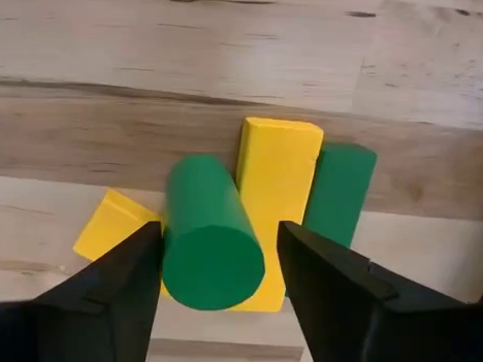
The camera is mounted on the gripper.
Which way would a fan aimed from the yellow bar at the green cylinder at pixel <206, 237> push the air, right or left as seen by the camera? left
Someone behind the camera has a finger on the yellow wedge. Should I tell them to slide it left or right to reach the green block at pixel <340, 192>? right
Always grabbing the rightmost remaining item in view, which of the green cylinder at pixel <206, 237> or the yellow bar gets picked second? the green cylinder
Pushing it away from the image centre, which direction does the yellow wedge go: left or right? left
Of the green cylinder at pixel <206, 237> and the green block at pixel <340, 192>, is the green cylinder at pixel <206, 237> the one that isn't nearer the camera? no
